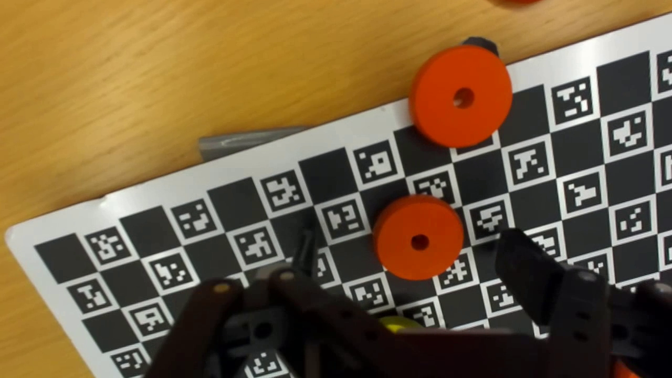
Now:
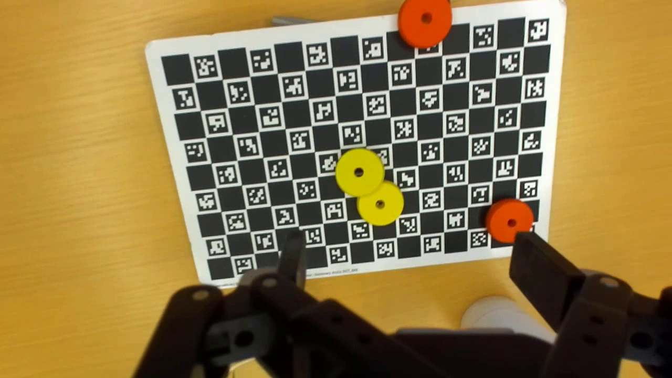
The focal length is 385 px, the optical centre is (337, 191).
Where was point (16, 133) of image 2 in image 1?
out of view
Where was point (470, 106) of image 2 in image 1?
[564, 215]
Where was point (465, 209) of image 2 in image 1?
hidden
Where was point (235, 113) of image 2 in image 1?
[175, 301]
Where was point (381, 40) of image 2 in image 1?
[387, 146]
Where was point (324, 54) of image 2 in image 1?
[294, 188]
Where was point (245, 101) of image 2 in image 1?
[185, 281]
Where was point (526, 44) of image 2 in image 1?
[655, 96]
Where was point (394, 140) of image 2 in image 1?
[439, 291]
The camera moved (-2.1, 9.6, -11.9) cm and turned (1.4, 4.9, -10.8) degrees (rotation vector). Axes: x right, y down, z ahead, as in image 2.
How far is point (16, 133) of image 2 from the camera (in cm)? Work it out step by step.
In image 1: out of view, so can't triangulate
Estimated depth ≈ 30.0 cm
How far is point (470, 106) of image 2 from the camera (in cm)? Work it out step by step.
In image 1: (564, 215)
Lens distortion: small
Without the rotation = (564, 215) rotated by (-1.4, -4.9, 10.8) degrees = (514, 261)
Disparity in y = 261 - 106 = 155 px
Pixels from centre = 261 - 191 = 70 px
Depth = (focal length × move down - pixels from centre × move ahead) / disparity = (385 × 9.6 - 70 × (-11.9)) / 155 = (3696 - (-833)) / 155 = 4529 / 155 = 29.2 cm
